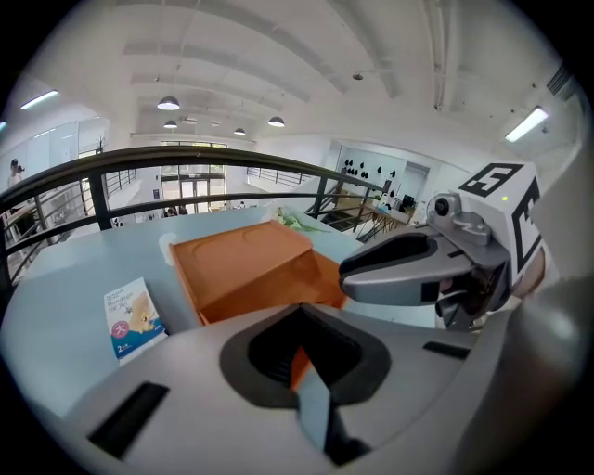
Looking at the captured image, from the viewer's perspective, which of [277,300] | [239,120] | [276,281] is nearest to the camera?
[277,300]

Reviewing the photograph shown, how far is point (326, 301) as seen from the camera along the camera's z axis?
0.26 m

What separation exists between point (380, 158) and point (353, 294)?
623.5cm

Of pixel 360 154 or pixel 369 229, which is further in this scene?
pixel 360 154

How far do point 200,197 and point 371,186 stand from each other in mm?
2411

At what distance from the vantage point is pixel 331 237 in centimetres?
55.3

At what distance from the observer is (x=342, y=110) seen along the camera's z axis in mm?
3035

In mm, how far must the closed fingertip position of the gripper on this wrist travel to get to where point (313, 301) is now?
163

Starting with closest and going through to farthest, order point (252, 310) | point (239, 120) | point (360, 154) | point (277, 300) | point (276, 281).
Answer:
point (252, 310) → point (277, 300) → point (276, 281) → point (239, 120) → point (360, 154)

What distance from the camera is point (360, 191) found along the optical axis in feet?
16.03

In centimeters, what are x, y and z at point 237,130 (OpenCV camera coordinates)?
(-210.7, -375.1, 395.4)

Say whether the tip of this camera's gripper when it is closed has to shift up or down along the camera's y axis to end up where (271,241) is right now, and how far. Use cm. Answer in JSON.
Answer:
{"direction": "up", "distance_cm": 4.3}

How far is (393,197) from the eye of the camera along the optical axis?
4645 millimetres

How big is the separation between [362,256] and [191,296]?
19.4 cm

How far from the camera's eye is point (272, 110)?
11.558 feet

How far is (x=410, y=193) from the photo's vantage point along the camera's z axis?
13.043ft

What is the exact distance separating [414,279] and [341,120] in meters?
4.80

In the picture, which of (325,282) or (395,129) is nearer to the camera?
(325,282)

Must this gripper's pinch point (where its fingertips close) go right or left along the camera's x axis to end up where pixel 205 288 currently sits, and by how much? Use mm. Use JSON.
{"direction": "left", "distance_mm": 127}

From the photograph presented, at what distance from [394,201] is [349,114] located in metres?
3.42

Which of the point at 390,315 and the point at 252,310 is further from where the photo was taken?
the point at 390,315

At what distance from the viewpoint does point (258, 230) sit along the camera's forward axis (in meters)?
0.32

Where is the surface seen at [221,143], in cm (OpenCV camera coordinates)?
(-275.0, -340.5, 411.8)

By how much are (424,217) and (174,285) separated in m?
4.41

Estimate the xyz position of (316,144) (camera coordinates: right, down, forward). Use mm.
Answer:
(657, -3101, 4118)

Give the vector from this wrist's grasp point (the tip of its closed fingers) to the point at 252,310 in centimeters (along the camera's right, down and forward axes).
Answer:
(-8.1, 6.8, 9.8)

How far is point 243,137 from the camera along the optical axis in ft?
14.65
